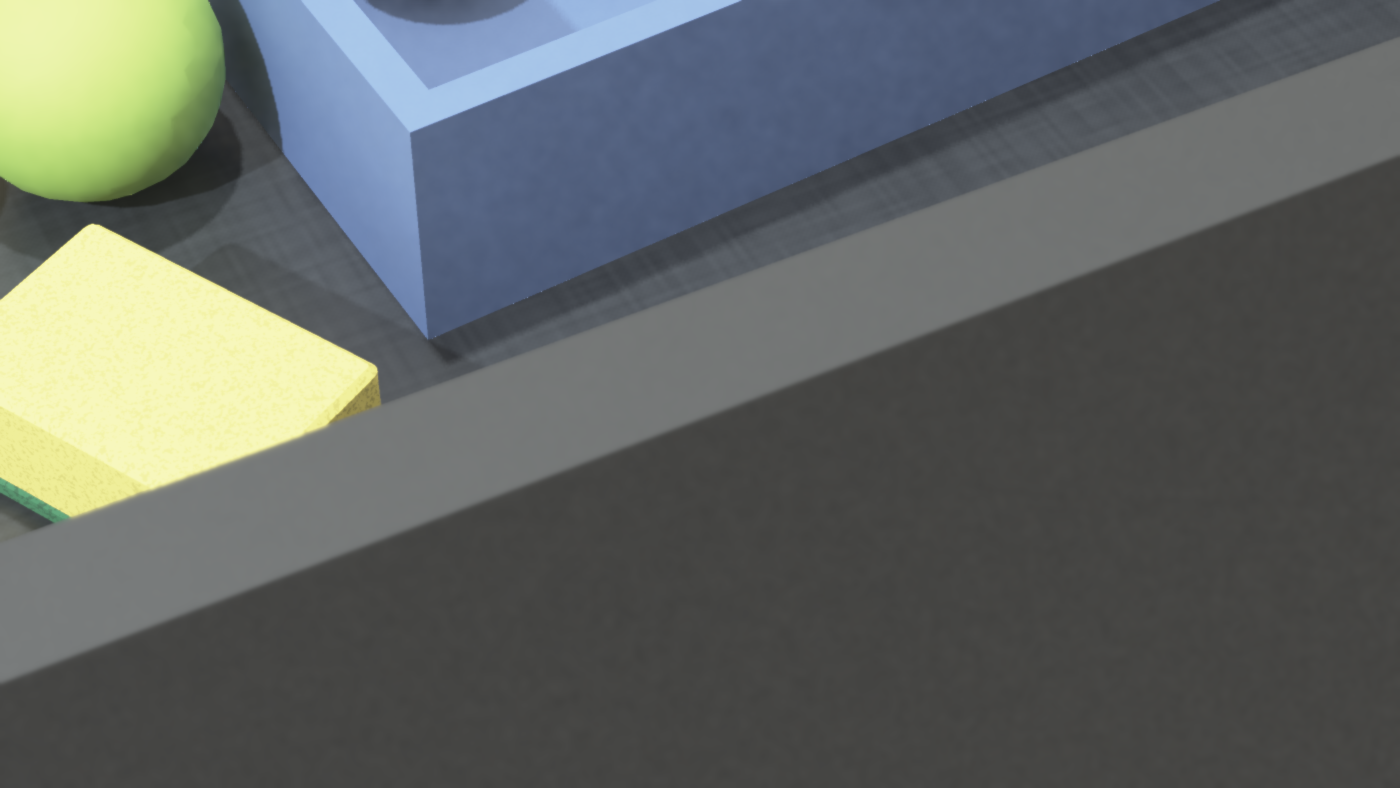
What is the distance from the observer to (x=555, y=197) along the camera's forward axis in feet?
2.522

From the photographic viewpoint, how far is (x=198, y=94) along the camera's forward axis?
0.784m

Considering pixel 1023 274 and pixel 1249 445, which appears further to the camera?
pixel 1249 445

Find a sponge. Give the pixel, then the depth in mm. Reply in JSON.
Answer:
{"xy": [149, 377], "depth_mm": 712}

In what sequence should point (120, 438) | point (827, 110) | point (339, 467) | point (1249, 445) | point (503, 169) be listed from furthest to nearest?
point (827, 110)
point (503, 169)
point (120, 438)
point (1249, 445)
point (339, 467)

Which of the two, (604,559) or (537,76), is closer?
(604,559)

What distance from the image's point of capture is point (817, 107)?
0.805 metres

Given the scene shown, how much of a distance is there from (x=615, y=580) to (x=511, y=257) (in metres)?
0.409

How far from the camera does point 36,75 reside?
0.761 meters

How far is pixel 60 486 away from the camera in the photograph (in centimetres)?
71.7

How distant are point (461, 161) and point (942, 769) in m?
0.331

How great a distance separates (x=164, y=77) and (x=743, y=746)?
41.1 cm

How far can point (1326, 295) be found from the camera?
16.01 inches

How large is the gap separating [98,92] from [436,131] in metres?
0.100

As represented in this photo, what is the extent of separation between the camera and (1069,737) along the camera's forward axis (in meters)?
0.459

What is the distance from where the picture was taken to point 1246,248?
15.32 inches

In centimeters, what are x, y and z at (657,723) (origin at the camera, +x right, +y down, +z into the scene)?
(-0.6, 4.6, 40.0)

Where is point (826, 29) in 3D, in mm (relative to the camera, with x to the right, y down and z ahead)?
(34, -99, 785)
